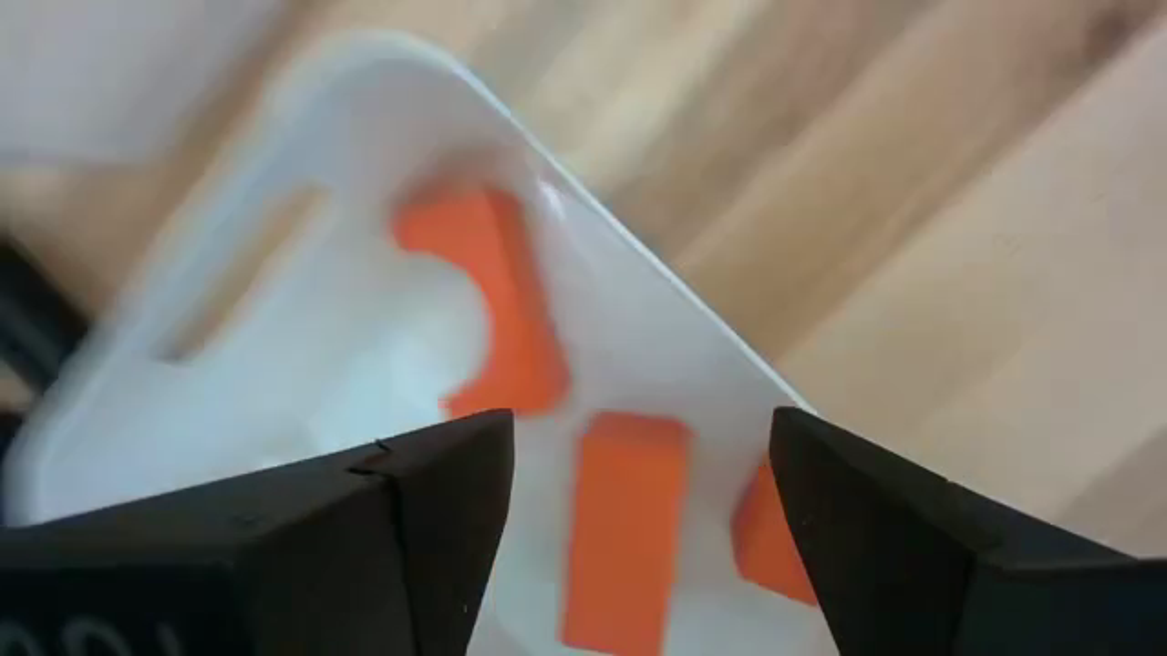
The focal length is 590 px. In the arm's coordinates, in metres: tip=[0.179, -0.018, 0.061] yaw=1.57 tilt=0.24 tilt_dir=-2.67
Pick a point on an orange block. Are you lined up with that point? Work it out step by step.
Orange block: pixel (633, 447)
Spot straight below the gripper: (650, 359)
Gap right in the image ~ -0.004 m
Gap up in the image ~ -0.019 m
Image right, in the arm's axes = (cos(yaw), sin(yaw)) = (cos(1.57), sin(1.57)) = (0.001, 1.000)
Image up, in the arm's axes = (-sin(yaw), cos(yaw)) = (-1.000, 0.001)
Move = gap right * image right + gap up * image up = -0.004 * (0.001, 1.000) + (-0.019) * (-1.000, 0.001) = (0.019, -0.004) m
Target = tip + move = (0.179, -0.018) + (0.019, -0.004) = (0.198, -0.022) m
Distance to move = sqrt(0.019**2 + (-0.004)**2) = 0.019 m
Lined up (within 0.02 m)? 0.019 < 0.02, so yes
